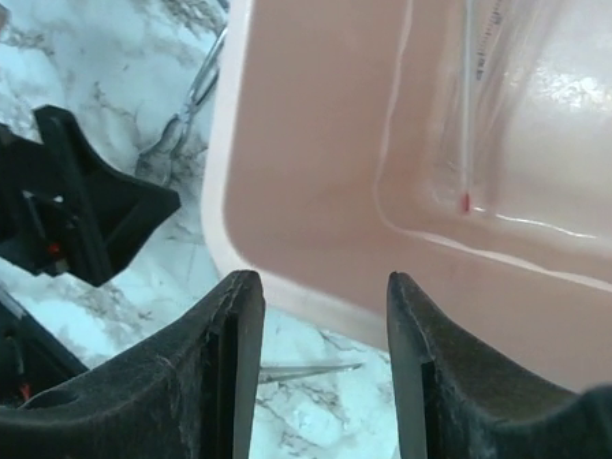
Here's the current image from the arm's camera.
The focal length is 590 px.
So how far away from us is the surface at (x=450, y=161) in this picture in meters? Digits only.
0.313

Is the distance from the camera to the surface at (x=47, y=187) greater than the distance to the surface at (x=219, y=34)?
no

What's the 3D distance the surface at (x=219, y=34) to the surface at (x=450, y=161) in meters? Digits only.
0.186

